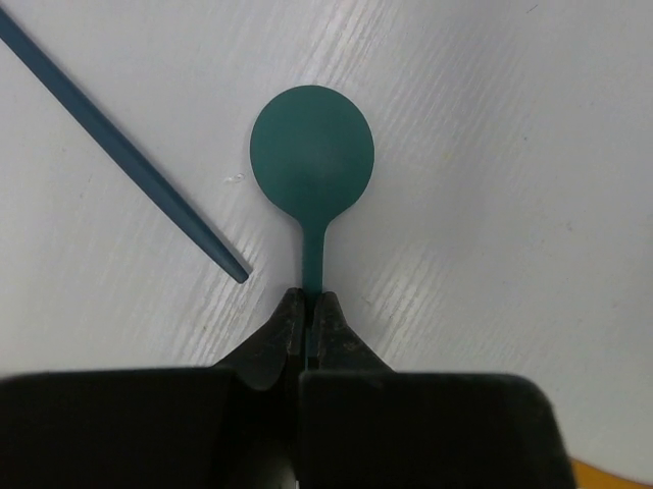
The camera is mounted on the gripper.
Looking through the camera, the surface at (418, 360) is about 16 centimetres away.
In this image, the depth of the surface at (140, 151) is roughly 14 centimetres.
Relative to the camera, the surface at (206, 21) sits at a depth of 13 centimetres.
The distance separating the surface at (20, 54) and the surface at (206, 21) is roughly 6 centimetres.
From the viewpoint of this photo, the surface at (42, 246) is 14 centimetres away.
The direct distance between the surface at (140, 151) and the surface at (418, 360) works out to 13 centimetres.
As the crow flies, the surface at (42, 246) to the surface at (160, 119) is 6 centimetres.
